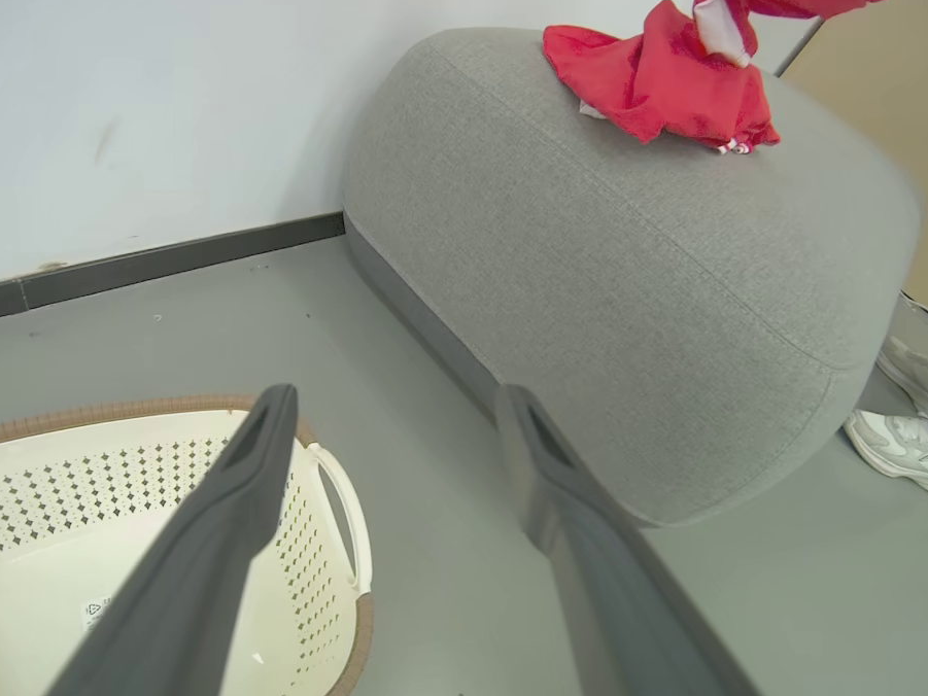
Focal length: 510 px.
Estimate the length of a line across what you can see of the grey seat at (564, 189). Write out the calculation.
Actual size ≈ 51.0 cm
Edge pixels: (398, 65), (852, 404)
Apparent size = sqrt((852 - 398)^2 + (404 - 65)^2) = 567 px
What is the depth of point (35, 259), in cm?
50.1
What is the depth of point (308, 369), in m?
0.60
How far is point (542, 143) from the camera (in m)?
0.44
